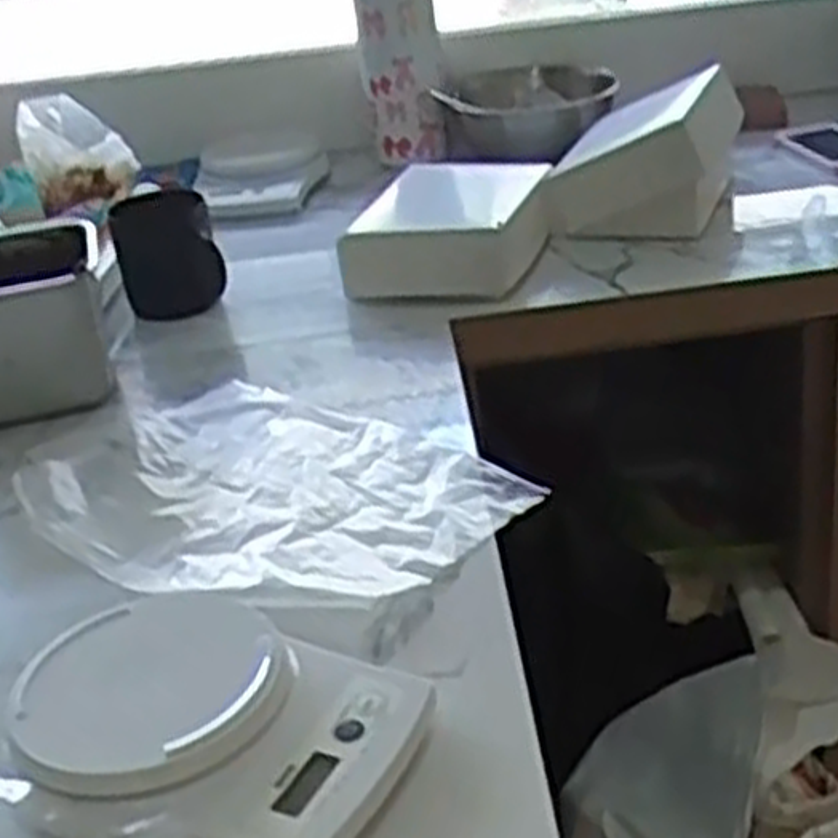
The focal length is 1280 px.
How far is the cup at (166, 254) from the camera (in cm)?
108.0
